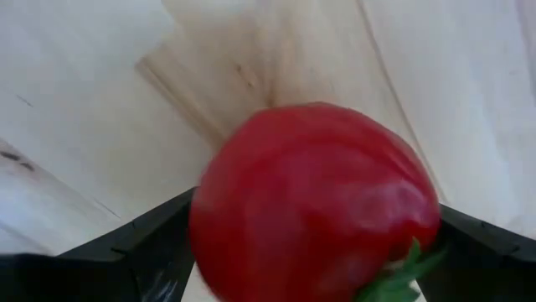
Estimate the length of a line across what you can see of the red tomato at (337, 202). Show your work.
True size ≈ 6.9 cm
Opposite edges: (192, 202), (437, 202)
Size in pixels = 437 − 192 = 245 px
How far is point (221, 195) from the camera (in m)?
0.073
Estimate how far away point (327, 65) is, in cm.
11.0
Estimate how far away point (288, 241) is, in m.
0.066
